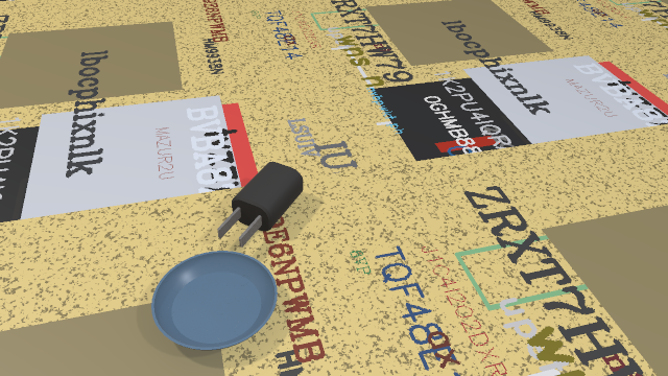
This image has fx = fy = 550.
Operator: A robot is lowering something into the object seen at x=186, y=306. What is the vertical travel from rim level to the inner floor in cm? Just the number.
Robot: 0.7
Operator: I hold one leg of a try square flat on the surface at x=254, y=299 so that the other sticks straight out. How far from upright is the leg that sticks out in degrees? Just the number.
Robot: 0
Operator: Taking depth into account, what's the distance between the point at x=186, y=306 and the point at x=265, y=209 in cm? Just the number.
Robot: 6.1
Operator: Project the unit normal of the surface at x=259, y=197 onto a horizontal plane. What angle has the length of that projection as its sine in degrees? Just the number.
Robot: 2
